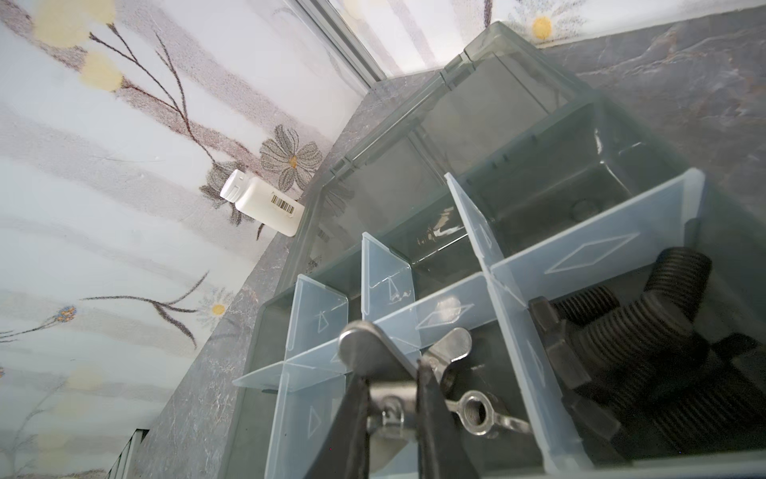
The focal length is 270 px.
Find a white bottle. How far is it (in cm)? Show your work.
Position in the image: (256, 198)
Edge pixels: (254, 218), (272, 186)
Size in the image = sqrt((272 - 254)^2 + (218 - 186)^2) = 37 px
True size ≈ 4.8 cm
Distance from the camera = focal length * true size / size in the image = 270 * 4.8 / 37 = 35.0 cm
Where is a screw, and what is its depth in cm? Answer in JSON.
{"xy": [682, 266], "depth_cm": 10.4}
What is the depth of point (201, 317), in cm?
48.4
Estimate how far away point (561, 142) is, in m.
0.148
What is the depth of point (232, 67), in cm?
40.7
